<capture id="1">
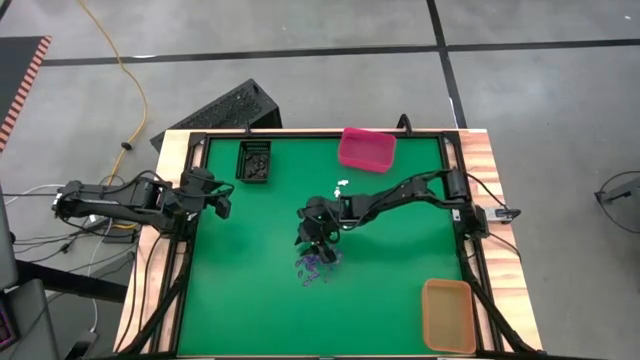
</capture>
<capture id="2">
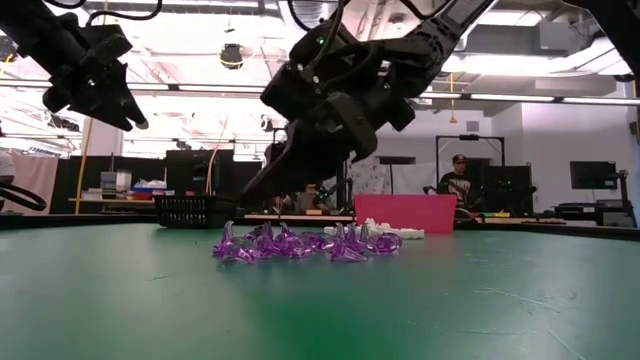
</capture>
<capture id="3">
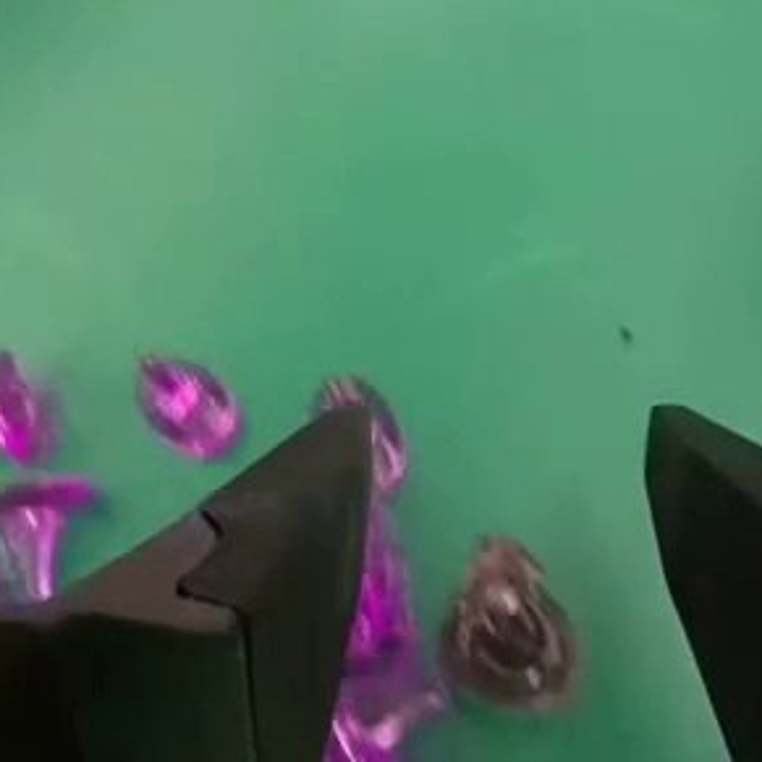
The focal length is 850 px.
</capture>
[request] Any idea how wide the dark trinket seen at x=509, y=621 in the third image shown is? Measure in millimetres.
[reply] 20 mm
